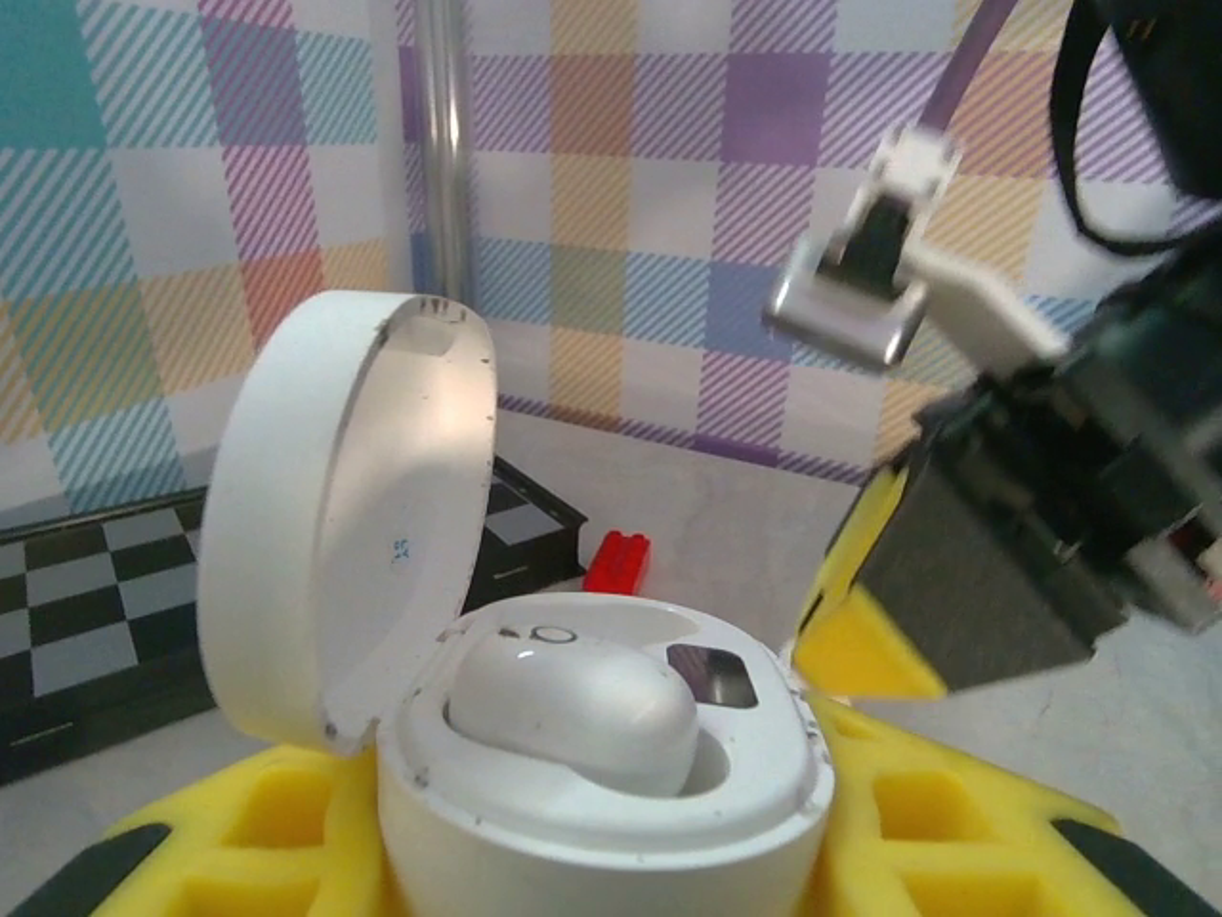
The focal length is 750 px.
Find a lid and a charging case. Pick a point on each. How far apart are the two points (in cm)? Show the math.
Lid: pixel (319, 415), depth ≈ 5.4 cm
Charging case: pixel (367, 593), depth ≈ 7.5 cm
Gap across the image ≈ 1.7 cm
Depth gap = 7.5 - 5.4 = 2.1 cm
Straight-line distance = sqrt(gap across the image^2 + depth gap^2) = sqrt(1.7^2 + 2.1^2) = 2.7 cm
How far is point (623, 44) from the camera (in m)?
0.684
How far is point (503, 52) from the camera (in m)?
0.736
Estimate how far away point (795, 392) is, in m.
0.725
